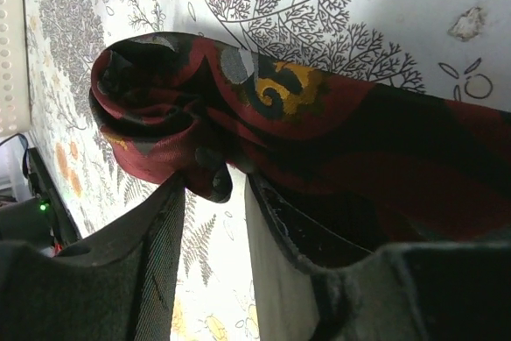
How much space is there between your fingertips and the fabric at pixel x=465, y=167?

8.8 centimeters

